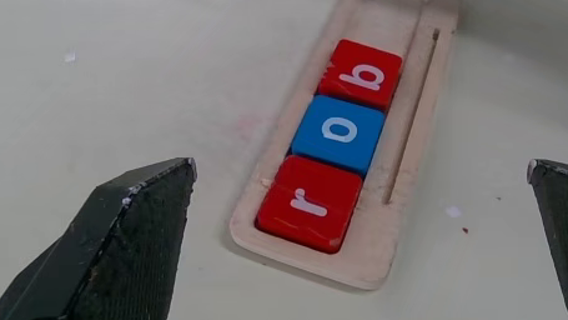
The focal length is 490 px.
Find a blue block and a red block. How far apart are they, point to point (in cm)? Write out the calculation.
Blue block: at (338, 131), depth ~ 19.8 cm
Red block: at (311, 199), depth ~ 17.9 cm
Difference across the image ~ 2.7 cm
Depth difference = 19.8 - 17.9 = 1.9 cm
Distance = sqrt(difference across the image**2 + depth difference**2) = sqrt(2.7**2 + 1.9**2) = 3.3 cm
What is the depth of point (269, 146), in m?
0.20
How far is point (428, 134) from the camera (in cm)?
20.7
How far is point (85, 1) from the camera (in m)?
0.24
